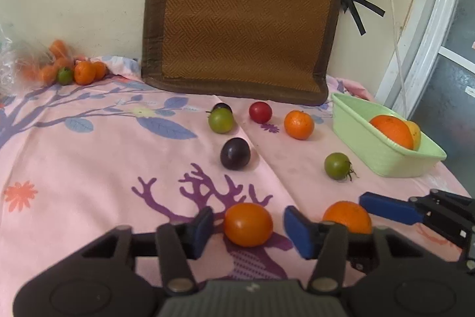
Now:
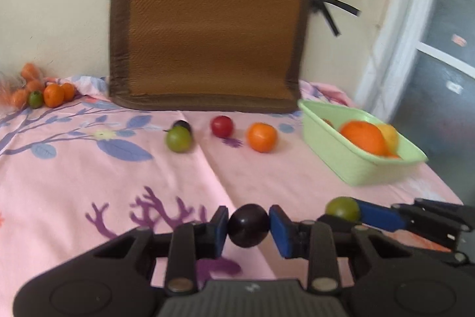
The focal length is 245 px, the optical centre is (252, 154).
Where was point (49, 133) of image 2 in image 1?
[83, 108]
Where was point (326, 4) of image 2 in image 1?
[355, 3]
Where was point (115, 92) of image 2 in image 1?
[148, 74]
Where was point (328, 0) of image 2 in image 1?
[357, 0]
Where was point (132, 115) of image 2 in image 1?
[169, 96]
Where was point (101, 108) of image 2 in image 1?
[135, 88]
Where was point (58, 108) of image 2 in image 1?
[89, 85]
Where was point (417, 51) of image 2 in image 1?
[438, 55]
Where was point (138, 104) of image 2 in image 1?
[173, 87]
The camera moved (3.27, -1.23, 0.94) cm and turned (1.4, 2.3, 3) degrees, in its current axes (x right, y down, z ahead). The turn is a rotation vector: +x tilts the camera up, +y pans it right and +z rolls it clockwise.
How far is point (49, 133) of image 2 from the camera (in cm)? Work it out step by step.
In image 1: (83, 108)
Lens distortion: too large to triangulate
Estimated depth ~ 21.7 cm
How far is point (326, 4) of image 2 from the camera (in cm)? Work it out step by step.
In image 1: (355, 3)
Lens distortion: too large to triangulate
Estimated depth ~ 45.5 cm
